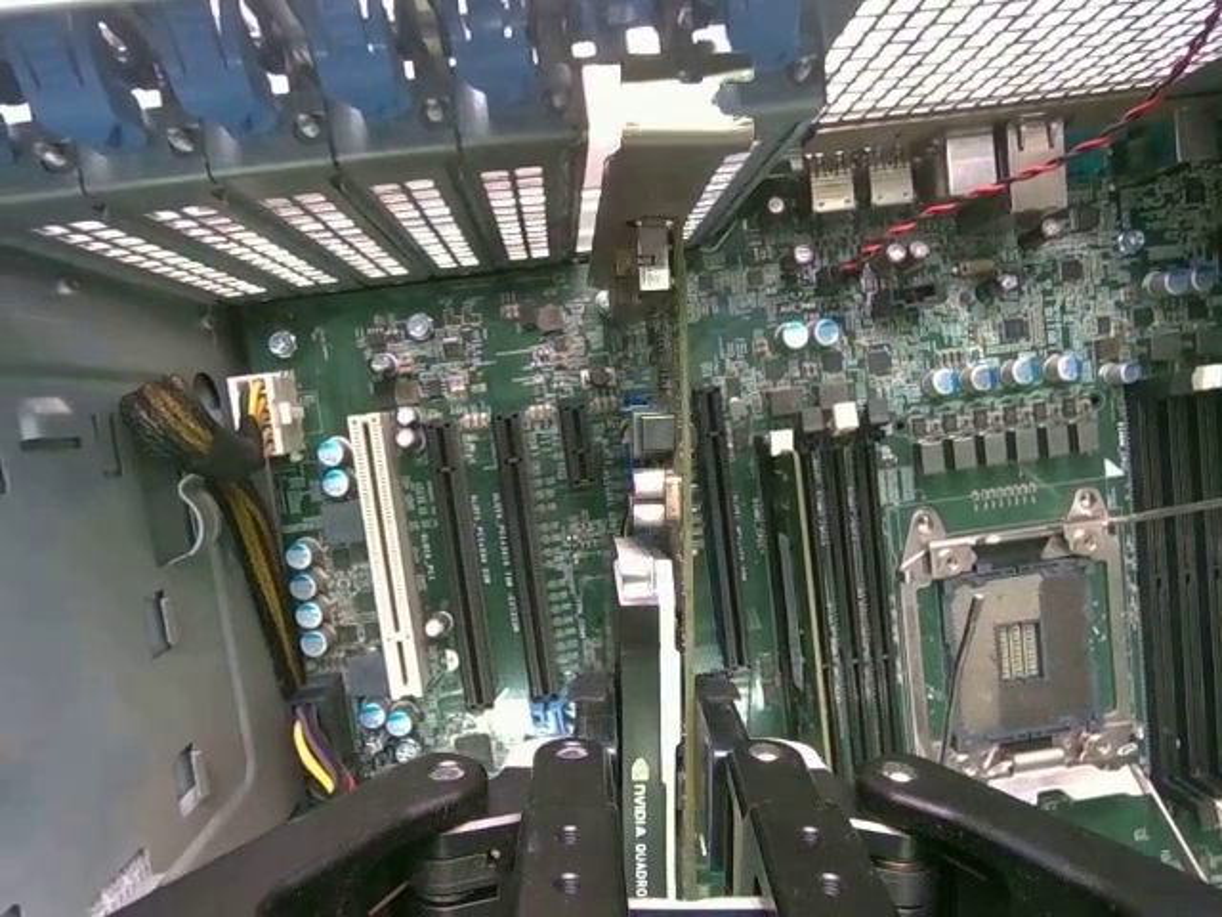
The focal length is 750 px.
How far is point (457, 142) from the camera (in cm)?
12.4
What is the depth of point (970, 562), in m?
0.24
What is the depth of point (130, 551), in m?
0.17
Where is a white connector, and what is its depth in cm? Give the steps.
Pixel: (371, 430)
Endpoints: (369, 415), (411, 696)
Size in the image = sqrt((411 - 369)^2 + (696 - 415)^2) = 284 px
Real size: about 8.5 cm
Depth = focal length * real size / size in the image = 750 * 8.5 / 284 = 22.4 cm
